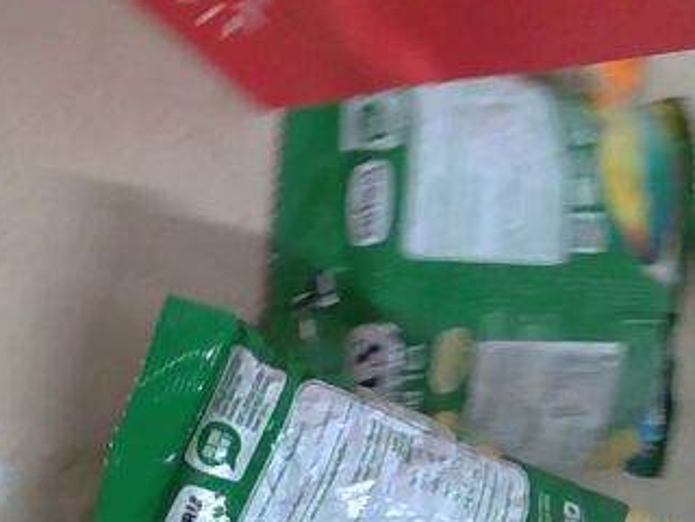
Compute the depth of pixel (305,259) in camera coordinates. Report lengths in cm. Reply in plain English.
It's roughly 23.3 centimetres from the lens.
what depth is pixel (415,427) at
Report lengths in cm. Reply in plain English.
It's 19.0 centimetres away.
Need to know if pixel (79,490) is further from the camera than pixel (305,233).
no
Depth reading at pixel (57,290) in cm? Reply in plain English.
Pixel (57,290) sits about 19.5 centimetres away.
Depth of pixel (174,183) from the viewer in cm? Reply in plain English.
21.4 centimetres.
